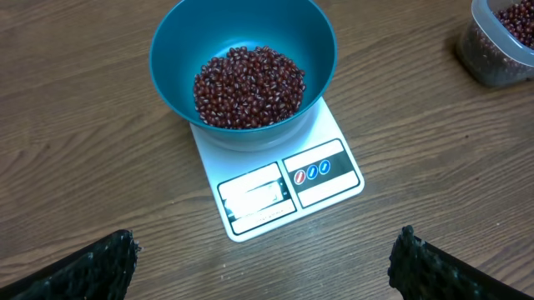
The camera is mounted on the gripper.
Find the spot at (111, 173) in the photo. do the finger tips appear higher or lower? Lower.
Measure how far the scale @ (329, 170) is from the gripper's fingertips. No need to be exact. 20 centimeters.
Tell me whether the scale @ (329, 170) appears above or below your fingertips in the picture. Above.
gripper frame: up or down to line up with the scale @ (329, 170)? Down.
